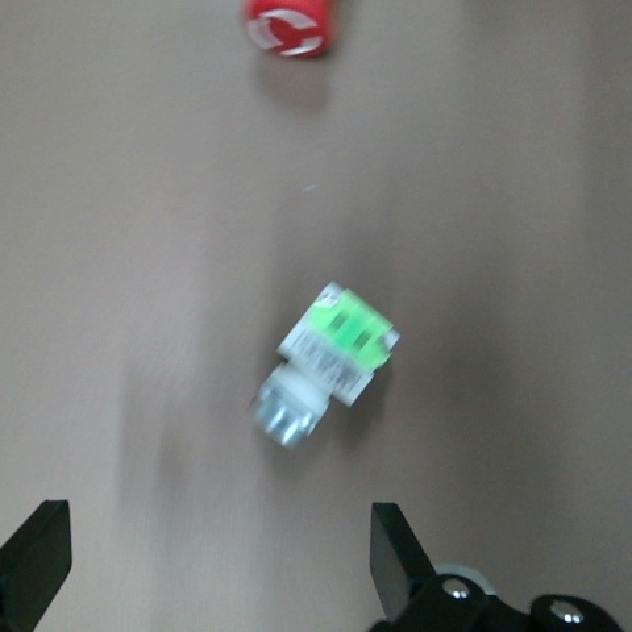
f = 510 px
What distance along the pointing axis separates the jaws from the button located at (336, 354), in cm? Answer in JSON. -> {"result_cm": 4.1}
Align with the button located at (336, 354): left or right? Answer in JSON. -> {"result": "right"}
